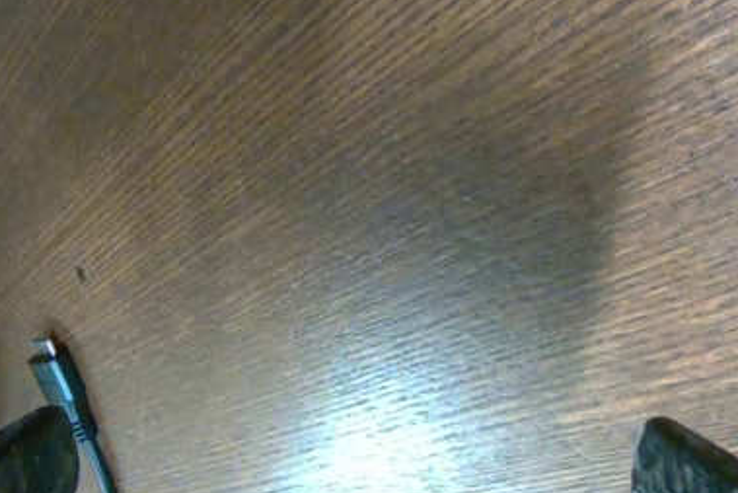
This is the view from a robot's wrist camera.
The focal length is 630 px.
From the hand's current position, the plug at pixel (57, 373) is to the left.
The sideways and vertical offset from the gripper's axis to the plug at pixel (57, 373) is 11 centimeters to the left and 8 centimeters down.
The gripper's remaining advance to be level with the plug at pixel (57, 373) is 12 centimeters.
